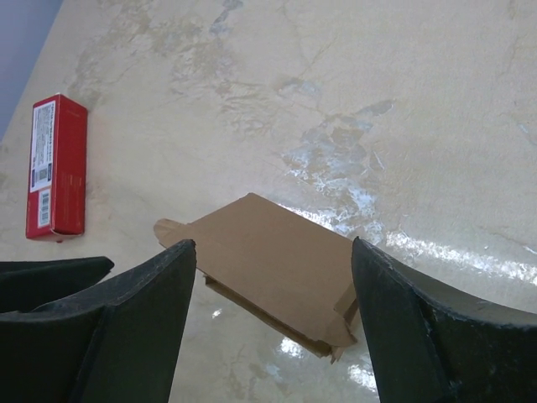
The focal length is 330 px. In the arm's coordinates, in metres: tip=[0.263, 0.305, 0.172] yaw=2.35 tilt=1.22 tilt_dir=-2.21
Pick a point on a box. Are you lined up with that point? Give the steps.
Box: at (56, 178)
Going straight down, the gripper lands at: (340, 279)
Gap right in the image ~ -0.320 m
Gap up in the image ~ 0.122 m
Image right, in the arm's axes = (cos(yaw), sin(yaw)) = (cos(2.35), sin(2.35)) = (-0.703, 0.711)
Image up, in the arm's axes = (-sin(yaw), cos(yaw)) = (-0.711, -0.703)
Move = gap right * image right + gap up * image up = -0.320 * (-0.703, 0.711) + 0.122 * (-0.711, -0.703) = (0.138, -0.313) m
Target = tip + move = (0.263, 0.305) + (0.138, -0.313) = (0.401, -0.008) m
Distance to move = sqrt(0.138**2 + (-0.313)**2) = 0.342 m
Lined up (within 0.02 m)? 0.342 >= 0.02, so no
